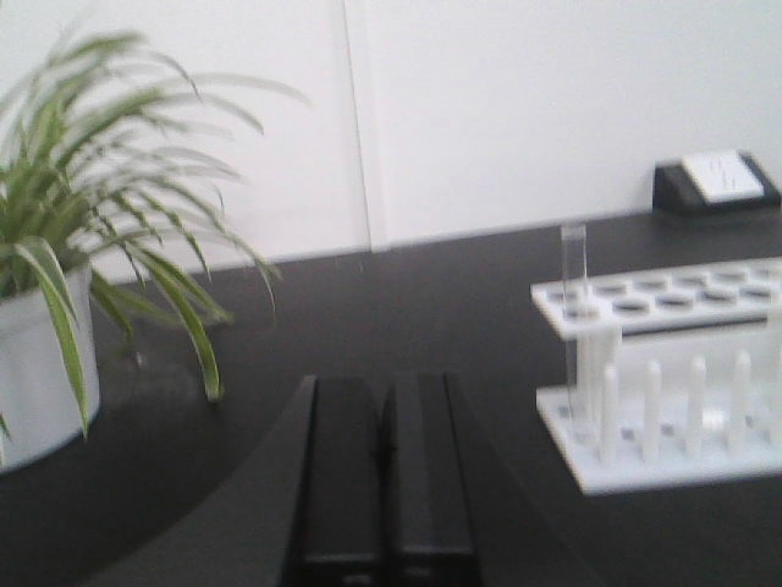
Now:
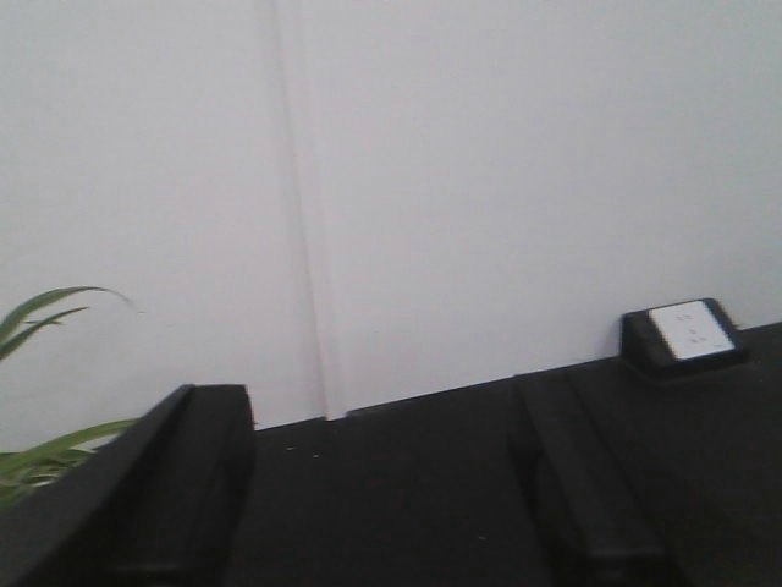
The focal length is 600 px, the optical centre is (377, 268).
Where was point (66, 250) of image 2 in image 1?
[143, 65]
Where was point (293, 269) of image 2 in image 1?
[342, 97]
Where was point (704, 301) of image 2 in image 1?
[736, 150]
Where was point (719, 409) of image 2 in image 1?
[744, 231]
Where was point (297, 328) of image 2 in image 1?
[345, 157]
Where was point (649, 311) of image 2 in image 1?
[681, 157]
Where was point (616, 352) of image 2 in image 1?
[647, 200]
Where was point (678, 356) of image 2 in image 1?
[709, 199]
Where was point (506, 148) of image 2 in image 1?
out of view
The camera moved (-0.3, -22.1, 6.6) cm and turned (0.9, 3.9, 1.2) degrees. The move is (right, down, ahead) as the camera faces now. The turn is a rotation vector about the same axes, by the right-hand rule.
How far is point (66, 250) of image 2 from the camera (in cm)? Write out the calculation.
In image 1: (143, 65)
Lens distortion: small
Corrected for the turn = (143, 65) rotated by (-0.9, -3.9, -1.2) degrees = (92, 75)
Parallax in y = 75 - 250 = -175 px
Pixels from centre = 75 - 268 = -193 px
Depth = (focal length * move down - pixels from centre * move ahead) / parallax = (600 * (-22.1) - (-193) * 6.6) / (-175) = (-13260 - (-1273.8)) / (-175) = -11986.2 / (-175) = 68.5 cm
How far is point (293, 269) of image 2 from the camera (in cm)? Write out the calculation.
In image 1: (342, 97)
Lens distortion: small
Corrected for the turn = (342, 97) rotated by (-0.9, -3.9, -1.2) degrees = (298, 107)
Parallax in y = 107 - 269 = -162 px
Pixels from centre = 107 - 268 = -161 px
Depth = (focal length * move down - pixels from centre * move ahead) / parallax = (600 * (-22.1) - (-161) * 6.6) / (-162) = (-13260 - (-1062.6)) / (-162) = -12197.4 / (-162) = 75.3 cm
